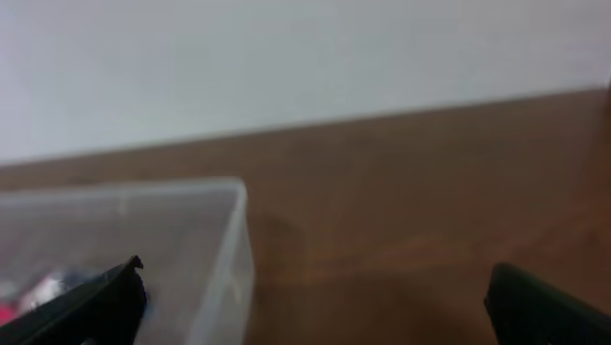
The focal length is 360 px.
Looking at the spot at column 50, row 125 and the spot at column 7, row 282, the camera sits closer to the spot at column 7, row 282.
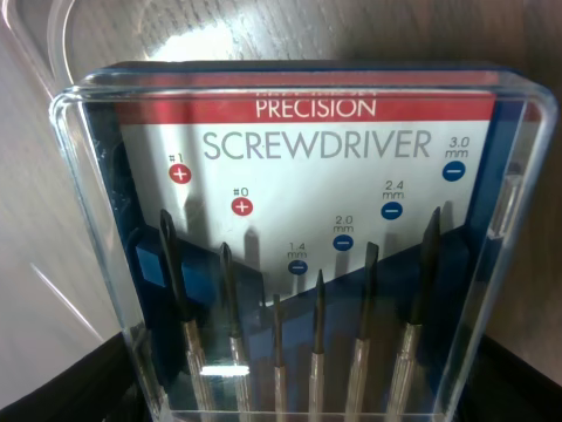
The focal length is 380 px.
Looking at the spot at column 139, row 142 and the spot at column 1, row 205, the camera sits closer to the spot at column 139, row 142.
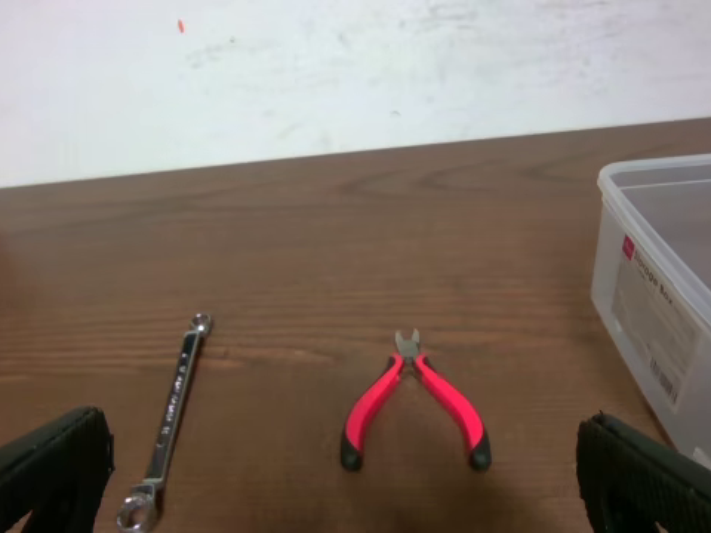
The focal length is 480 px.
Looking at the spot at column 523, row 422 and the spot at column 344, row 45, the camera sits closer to the spot at column 523, row 422.
